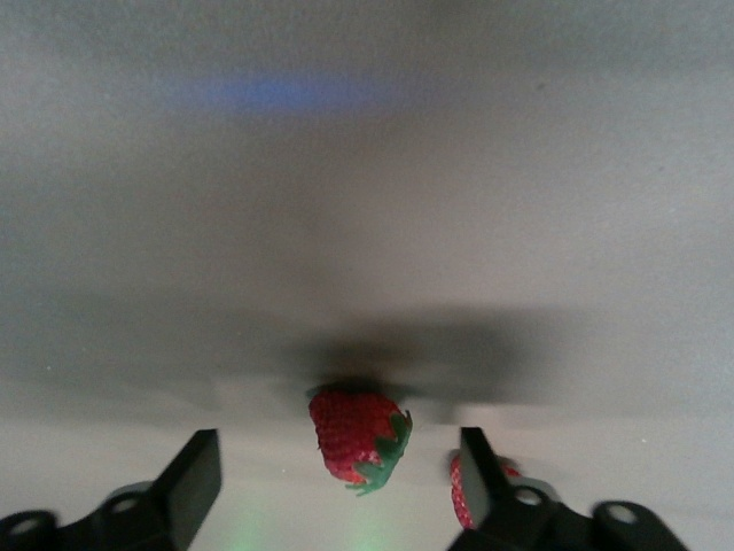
Does point column 487, row 517 lie farther from the camera than point column 14, row 395? Answer yes or no.
no

How far does point column 554, row 68 lie from the point of view of this shot? I need it in millimetres.
approx. 86 mm

In this picture, how far from the camera is point column 443, row 28? I need it in millimetres.
approx. 83 mm

Work out how far point column 263, row 249 is from the camera's viewpoint. I need it in millimetres.
approx. 122 mm

Length of the straight line joining point column 554, row 68 and point column 443, row 28? I need it in millimetres.
approx. 23 mm

